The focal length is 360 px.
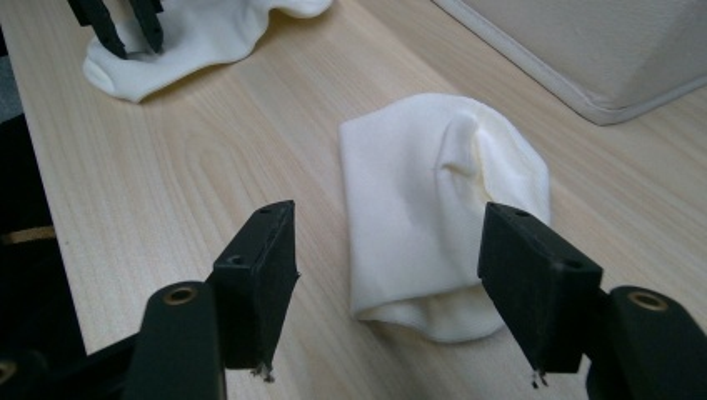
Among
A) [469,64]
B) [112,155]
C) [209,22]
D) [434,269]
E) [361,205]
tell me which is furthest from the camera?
[209,22]

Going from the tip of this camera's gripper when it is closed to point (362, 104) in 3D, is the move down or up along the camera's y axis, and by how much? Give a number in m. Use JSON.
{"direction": "up", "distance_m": 0.056}

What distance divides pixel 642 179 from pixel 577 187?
0.029 m

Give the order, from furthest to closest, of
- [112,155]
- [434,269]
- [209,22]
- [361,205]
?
1. [209,22]
2. [112,155]
3. [361,205]
4. [434,269]

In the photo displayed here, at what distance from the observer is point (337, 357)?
12.7cm

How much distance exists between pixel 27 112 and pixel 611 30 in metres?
0.287

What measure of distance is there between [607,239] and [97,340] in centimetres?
20.0

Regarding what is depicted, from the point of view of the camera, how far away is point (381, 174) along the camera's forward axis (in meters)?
0.148

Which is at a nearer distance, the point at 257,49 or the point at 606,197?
the point at 606,197

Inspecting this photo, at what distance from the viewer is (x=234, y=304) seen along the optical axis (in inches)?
2.70

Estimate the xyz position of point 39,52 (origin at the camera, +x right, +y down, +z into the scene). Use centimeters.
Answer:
(-19.3, -9.1, 22.2)

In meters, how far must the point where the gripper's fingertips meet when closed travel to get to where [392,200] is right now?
0.030

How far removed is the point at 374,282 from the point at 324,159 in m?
0.069

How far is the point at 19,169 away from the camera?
29.1 centimetres

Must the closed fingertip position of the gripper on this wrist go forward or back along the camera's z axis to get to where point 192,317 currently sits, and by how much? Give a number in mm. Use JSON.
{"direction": "back", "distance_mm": 54}

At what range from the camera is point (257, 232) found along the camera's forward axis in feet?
0.266

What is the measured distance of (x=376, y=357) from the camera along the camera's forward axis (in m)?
0.126

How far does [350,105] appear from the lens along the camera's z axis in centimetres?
18.6

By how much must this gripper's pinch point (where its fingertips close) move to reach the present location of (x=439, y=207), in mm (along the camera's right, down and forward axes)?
(21, -4, 12)

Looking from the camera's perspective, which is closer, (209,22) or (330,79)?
(330,79)

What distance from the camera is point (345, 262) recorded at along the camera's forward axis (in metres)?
0.144

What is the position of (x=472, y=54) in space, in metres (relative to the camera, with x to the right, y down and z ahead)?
(0.067, -0.082, 0.202)

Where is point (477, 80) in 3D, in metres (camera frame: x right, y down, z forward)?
(0.066, -0.063, 0.191)

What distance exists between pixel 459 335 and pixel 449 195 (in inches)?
1.87

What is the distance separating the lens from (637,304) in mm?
61

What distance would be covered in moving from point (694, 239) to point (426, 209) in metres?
0.110
